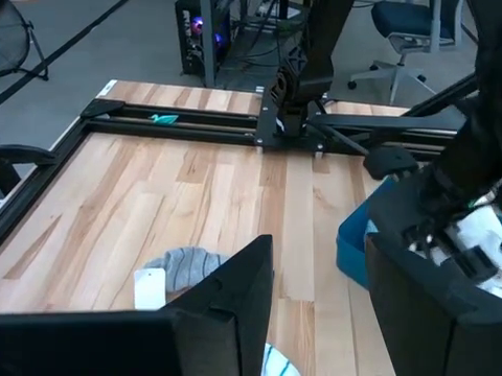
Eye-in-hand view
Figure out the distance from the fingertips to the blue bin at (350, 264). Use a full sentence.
From the fingertips, the distance to the blue bin at (350, 264) comes to 0.333 m.
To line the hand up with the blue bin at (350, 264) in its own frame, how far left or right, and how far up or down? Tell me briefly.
You'd move 0.063 m to the right and 0.177 m down.
